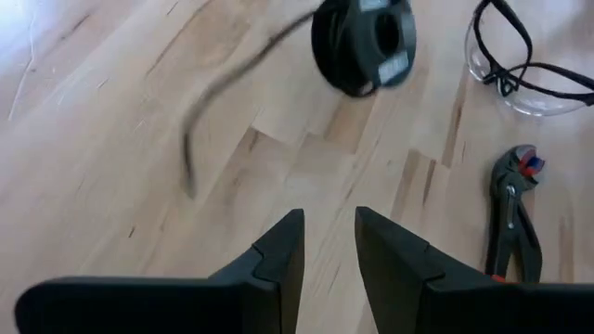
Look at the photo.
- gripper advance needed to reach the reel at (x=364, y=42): 13 centimeters
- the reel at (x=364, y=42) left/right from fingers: 3 centimeters right
